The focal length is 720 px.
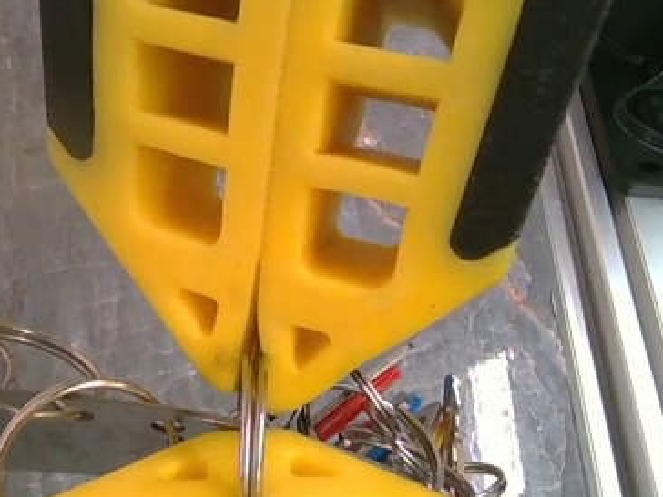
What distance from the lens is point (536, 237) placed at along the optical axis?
0.32 meters

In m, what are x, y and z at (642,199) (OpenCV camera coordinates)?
(0.140, -0.023, 0.344)

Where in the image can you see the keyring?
(252, 414)

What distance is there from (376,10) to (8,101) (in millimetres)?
295

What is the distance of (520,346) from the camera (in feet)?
0.97

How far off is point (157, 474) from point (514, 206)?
4.7 centimetres

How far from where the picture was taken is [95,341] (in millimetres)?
269

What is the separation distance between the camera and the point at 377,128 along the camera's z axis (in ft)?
1.12

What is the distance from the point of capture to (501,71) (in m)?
0.06

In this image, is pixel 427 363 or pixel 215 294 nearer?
pixel 215 294

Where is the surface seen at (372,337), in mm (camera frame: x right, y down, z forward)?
(4, 9, 78)

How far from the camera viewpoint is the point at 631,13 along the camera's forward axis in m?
0.35

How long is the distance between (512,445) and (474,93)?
9.25 inches

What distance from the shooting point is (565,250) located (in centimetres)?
32.5

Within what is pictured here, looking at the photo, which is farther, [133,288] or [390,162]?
[133,288]

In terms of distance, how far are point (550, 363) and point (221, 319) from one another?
0.24 meters

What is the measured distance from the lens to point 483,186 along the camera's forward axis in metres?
0.07
